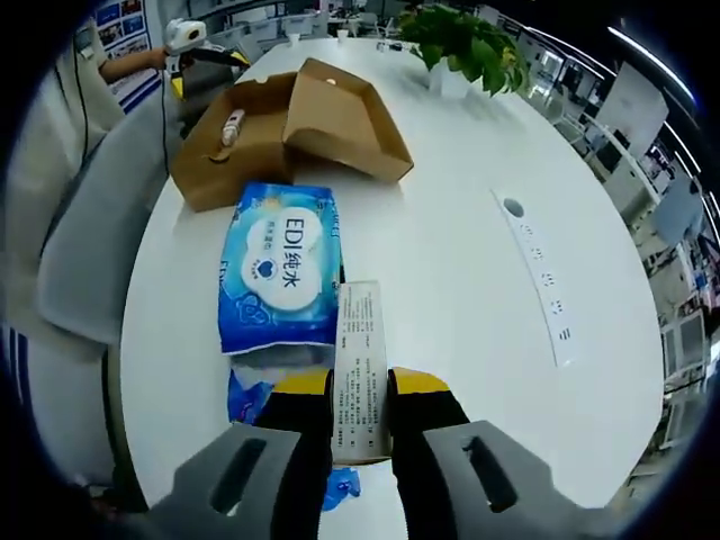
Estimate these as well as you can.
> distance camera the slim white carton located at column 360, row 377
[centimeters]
Around 10.9 centimeters.
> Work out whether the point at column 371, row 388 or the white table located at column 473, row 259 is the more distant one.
The farther one is the white table located at column 473, row 259.
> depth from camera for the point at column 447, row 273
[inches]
Roughly 10.0 inches.
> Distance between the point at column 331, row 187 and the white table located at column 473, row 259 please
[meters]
My estimate is 0.205 meters.
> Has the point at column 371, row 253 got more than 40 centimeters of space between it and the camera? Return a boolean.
false
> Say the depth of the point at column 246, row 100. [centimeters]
The depth is 36.7 centimeters.
